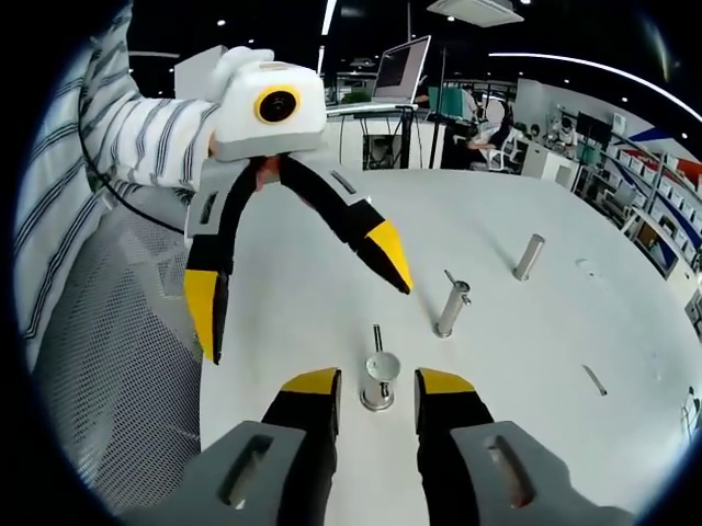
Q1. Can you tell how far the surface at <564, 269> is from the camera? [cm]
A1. 29 centimetres

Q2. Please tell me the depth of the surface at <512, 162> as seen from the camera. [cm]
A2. 279 centimetres

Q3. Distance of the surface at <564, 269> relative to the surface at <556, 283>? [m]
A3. 0.06 metres

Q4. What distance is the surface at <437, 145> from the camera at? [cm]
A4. 191 centimetres

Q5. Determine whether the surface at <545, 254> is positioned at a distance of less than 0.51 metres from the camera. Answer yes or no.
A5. yes

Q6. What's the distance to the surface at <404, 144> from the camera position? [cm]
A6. 79 centimetres

